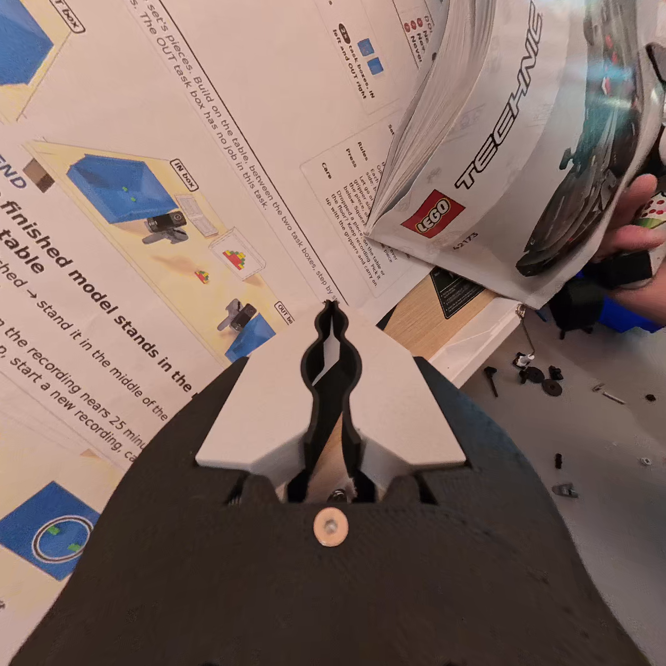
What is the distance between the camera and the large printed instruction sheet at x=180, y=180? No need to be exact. 11 centimeters
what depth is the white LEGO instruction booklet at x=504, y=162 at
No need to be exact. 16 centimeters
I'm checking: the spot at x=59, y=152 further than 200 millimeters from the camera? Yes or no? No
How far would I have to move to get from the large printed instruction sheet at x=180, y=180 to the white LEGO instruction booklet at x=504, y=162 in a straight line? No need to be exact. 17 centimeters
